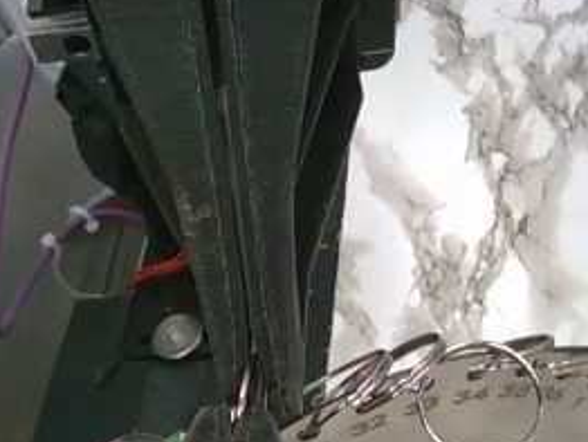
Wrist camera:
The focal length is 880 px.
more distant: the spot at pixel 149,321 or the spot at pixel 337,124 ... spot at pixel 149,321
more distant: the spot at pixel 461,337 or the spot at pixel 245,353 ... spot at pixel 461,337
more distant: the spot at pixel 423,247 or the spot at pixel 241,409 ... spot at pixel 423,247
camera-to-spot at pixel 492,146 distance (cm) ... 52.5
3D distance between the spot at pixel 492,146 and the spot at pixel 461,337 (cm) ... 13.6
